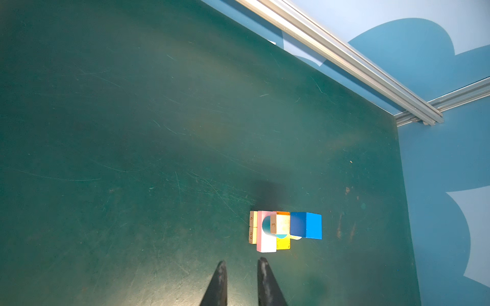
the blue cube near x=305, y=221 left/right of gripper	Right.
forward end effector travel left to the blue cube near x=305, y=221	10.7cm.
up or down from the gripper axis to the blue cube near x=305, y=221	Down.
